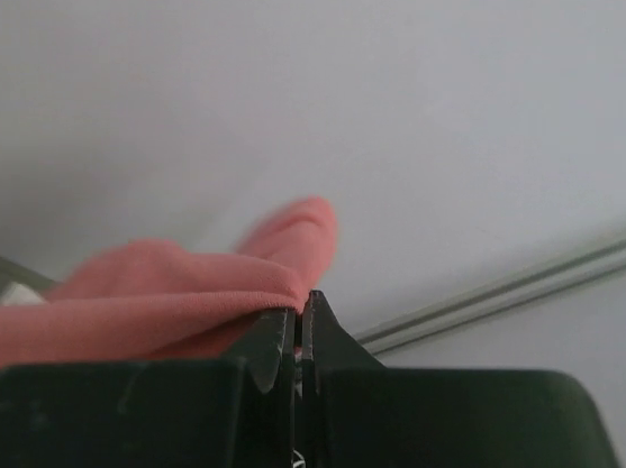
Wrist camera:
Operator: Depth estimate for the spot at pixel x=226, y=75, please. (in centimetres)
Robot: About 30.6 cm.
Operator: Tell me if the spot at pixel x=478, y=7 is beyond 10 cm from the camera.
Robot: yep
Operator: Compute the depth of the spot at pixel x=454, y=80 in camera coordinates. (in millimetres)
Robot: It's 310 mm away.
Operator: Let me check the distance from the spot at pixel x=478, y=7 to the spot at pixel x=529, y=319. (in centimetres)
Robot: About 31.9 cm apart.
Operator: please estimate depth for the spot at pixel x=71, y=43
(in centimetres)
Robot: The depth is 29.0 cm.
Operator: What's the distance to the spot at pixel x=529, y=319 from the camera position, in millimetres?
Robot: It's 457 mm away.
